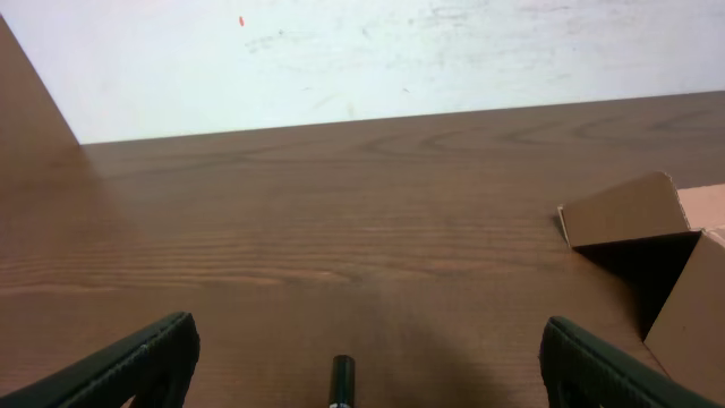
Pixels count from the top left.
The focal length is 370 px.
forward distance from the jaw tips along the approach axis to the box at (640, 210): 13.7 cm
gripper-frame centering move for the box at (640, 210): Right: 17.6 cm, then down: 3.3 cm
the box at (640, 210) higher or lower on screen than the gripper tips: Higher
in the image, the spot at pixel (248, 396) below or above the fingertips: Below
